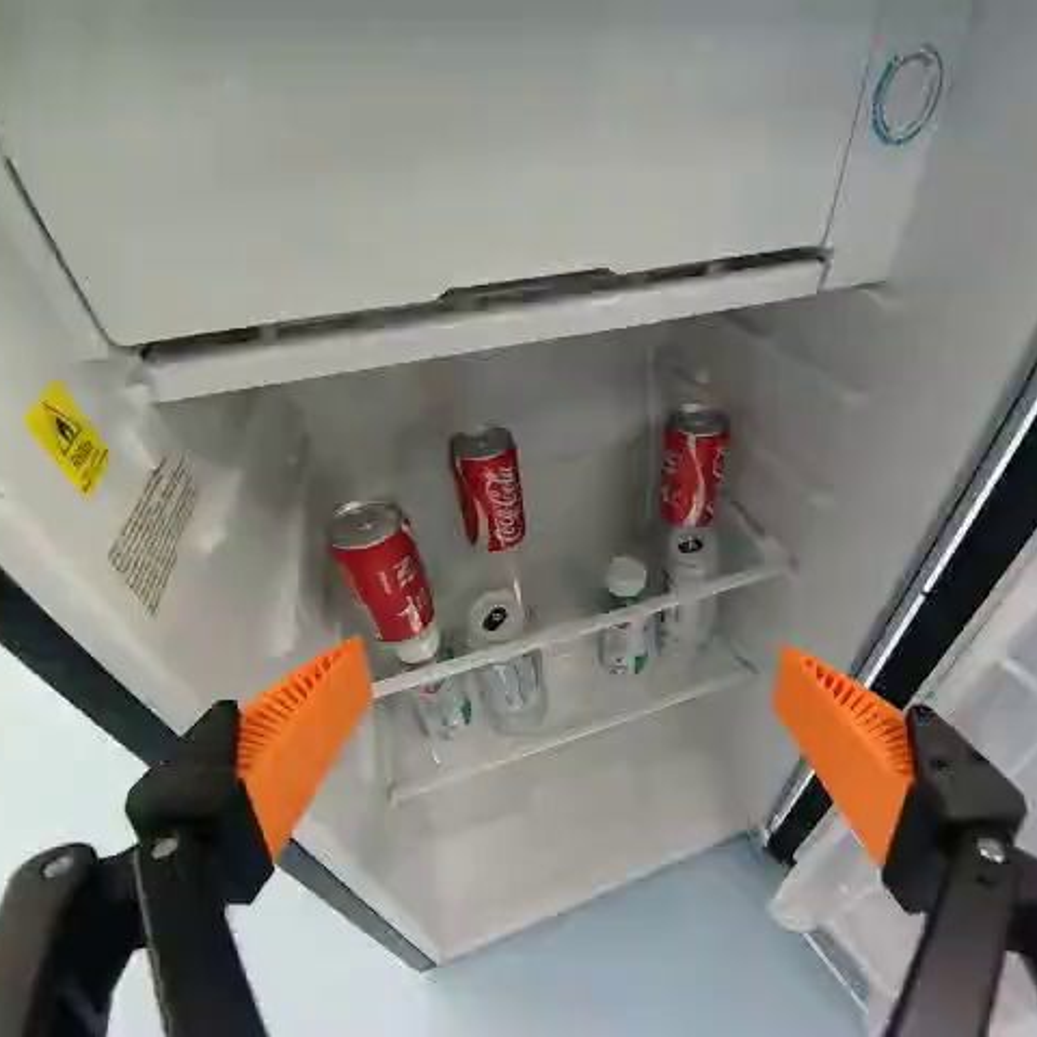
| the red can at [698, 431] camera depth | 43.9 centimeters |
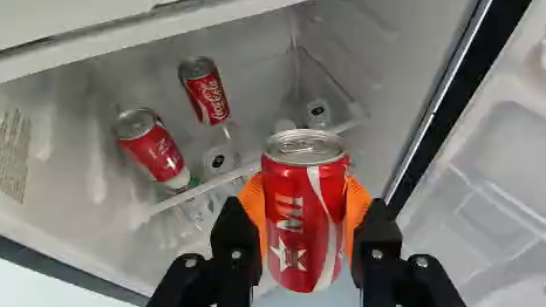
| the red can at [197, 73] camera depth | 41.3 centimeters |
